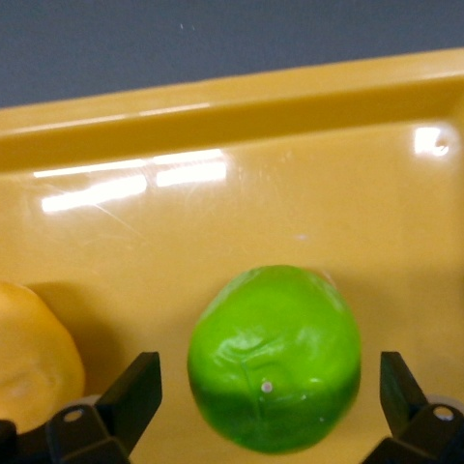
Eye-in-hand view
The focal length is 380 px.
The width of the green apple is 63 mm.
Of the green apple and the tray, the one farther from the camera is the tray.
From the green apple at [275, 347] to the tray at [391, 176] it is 116 mm.
